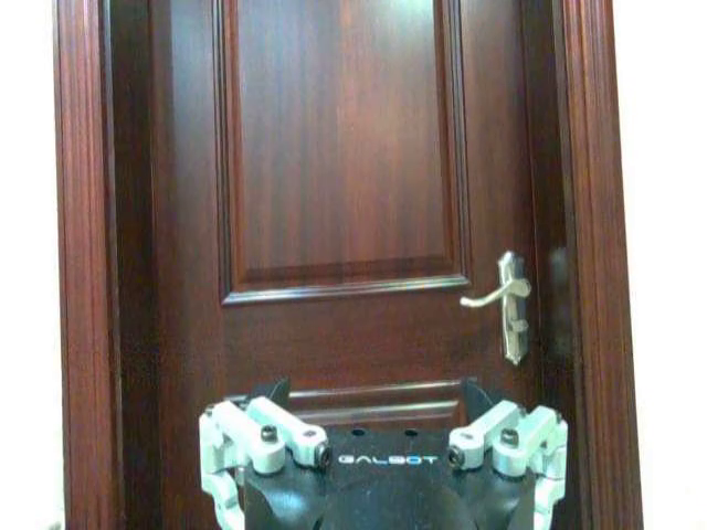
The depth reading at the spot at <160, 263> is 62.4 cm.
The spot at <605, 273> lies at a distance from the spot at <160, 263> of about 71.4 cm.
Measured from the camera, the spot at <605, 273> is 51.2 cm away.
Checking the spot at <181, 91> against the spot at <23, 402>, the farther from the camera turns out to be the spot at <181, 91>.
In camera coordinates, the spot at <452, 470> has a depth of 12.3 cm.
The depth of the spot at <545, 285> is 59.6 cm.
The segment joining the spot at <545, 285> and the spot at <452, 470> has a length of 54.8 cm.
